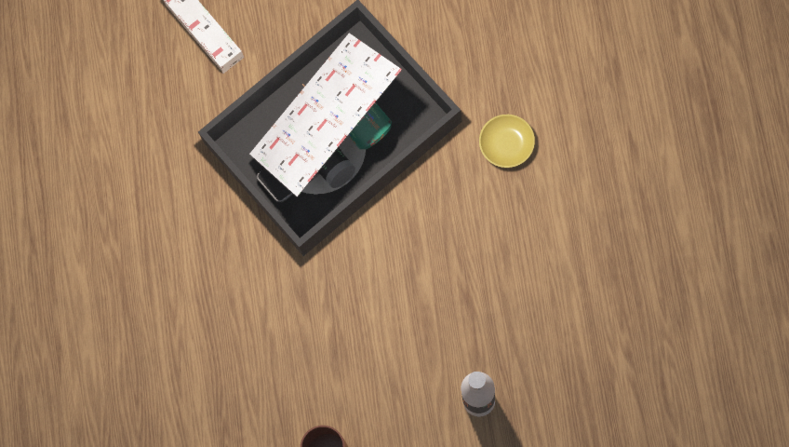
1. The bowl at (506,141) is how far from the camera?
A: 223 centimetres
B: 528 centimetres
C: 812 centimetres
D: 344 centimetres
D
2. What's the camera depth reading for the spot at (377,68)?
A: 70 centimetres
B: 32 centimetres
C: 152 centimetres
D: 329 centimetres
D
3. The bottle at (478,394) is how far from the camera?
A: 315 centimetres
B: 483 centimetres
A
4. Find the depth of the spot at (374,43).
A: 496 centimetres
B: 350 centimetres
B
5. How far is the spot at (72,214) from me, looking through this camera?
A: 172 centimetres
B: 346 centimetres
B
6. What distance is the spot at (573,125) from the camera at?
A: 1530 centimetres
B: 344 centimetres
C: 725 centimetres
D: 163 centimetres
B
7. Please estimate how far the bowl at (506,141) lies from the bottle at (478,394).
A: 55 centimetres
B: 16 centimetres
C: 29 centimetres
A
